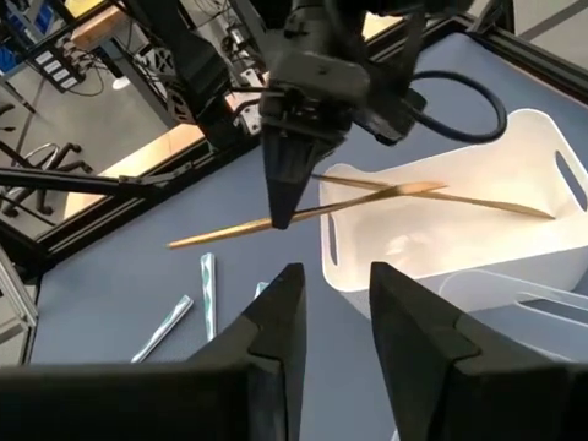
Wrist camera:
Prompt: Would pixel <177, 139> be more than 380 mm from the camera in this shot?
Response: yes

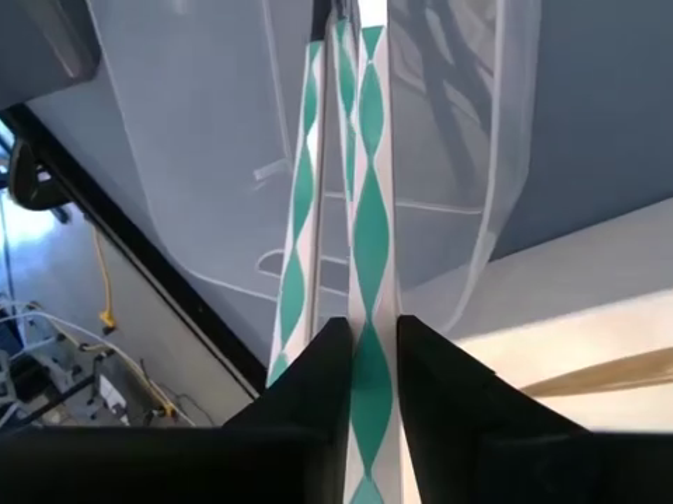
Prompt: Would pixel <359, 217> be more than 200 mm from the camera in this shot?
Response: no

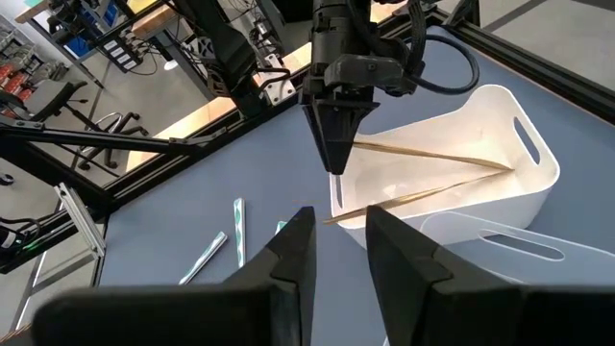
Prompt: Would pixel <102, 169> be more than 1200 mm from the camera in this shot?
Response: yes

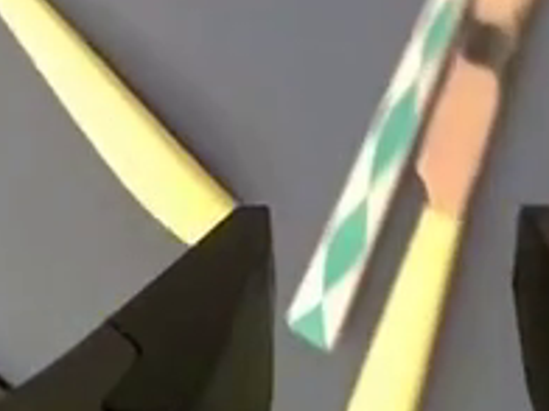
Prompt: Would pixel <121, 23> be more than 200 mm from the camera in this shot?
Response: yes

